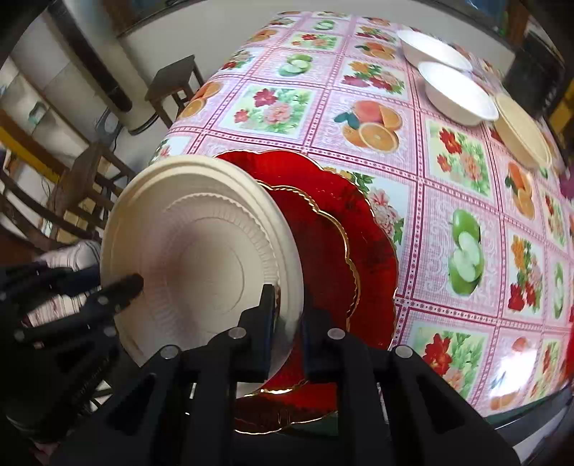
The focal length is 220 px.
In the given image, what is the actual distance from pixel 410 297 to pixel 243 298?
132mm

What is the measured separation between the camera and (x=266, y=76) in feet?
0.868

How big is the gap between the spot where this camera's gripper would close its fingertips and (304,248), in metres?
0.045

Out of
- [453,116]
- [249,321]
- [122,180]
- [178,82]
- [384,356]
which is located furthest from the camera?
[122,180]

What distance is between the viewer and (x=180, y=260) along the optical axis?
157 mm

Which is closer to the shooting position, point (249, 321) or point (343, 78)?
point (249, 321)

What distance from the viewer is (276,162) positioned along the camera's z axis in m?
0.160

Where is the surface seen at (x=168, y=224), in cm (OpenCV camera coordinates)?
(-8.5, -0.9, 14.6)

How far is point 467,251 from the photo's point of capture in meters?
0.158

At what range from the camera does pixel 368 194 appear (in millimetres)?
189

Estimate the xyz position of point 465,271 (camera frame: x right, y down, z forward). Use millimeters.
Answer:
(169, 32, 153)

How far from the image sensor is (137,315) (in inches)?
5.32

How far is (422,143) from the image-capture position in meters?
0.201

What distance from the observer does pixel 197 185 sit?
0.127m

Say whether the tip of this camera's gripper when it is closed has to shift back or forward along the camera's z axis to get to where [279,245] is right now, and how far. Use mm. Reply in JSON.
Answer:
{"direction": "back", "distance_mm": 32}

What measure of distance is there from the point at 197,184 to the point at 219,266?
0.062 m

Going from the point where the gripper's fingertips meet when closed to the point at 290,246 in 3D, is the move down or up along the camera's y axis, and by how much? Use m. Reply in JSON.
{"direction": "up", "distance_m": 0.032}

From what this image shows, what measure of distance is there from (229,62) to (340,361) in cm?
42.5

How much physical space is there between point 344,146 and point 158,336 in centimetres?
24.4

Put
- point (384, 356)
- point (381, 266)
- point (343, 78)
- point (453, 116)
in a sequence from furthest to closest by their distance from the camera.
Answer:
point (343, 78)
point (453, 116)
point (381, 266)
point (384, 356)

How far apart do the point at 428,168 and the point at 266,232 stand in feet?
0.648

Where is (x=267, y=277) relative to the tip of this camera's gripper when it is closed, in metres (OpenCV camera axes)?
(-0.012, -0.009, 0.016)

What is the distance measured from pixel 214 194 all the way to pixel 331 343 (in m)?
0.108

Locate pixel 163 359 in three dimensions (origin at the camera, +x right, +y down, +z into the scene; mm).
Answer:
(-43, 44, 61)

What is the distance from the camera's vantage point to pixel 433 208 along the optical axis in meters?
0.177

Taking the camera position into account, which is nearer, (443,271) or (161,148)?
(443,271)

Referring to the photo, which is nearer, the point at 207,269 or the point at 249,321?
the point at 249,321
